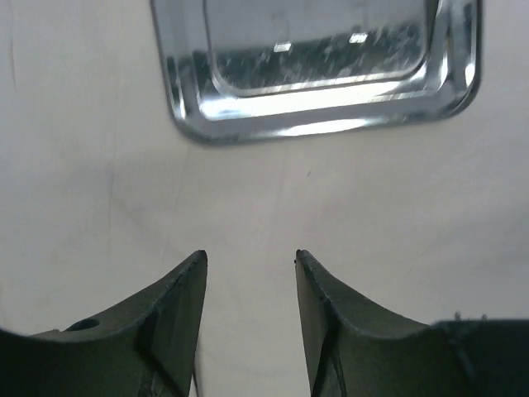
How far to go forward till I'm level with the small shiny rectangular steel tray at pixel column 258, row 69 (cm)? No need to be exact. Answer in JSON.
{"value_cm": 16}

